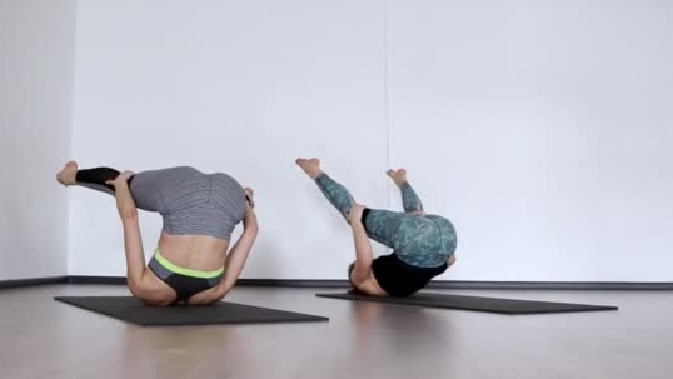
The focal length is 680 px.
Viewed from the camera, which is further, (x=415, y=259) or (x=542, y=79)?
(x=542, y=79)

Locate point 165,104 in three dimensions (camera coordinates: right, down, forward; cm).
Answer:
(-139, -69, 553)

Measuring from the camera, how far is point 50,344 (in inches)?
75.6

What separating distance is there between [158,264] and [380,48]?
326 centimetres

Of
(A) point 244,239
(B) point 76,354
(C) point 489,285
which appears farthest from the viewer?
(C) point 489,285

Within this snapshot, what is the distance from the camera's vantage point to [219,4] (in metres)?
5.63

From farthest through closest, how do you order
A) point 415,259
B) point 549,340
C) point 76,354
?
1. point 415,259
2. point 549,340
3. point 76,354

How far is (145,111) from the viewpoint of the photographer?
5.53m

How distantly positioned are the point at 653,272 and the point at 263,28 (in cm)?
365

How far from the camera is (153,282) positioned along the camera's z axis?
2845 millimetres

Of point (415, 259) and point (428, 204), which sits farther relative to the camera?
point (428, 204)

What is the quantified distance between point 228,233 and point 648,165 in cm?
375

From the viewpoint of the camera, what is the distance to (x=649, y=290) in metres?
5.03

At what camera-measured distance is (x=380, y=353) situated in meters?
1.83

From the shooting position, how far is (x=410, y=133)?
5.41 metres

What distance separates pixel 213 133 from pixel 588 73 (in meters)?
3.05

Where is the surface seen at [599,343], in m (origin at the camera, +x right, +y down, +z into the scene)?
(0.81, 0.47, 2.08)

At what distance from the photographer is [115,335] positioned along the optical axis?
212 centimetres

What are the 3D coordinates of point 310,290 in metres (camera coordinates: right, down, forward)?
(-0.18, 0.73, 4.89)

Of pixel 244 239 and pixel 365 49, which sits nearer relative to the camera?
pixel 244 239

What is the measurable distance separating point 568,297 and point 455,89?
1.96m

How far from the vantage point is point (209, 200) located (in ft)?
9.40

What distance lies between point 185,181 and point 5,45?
228 cm
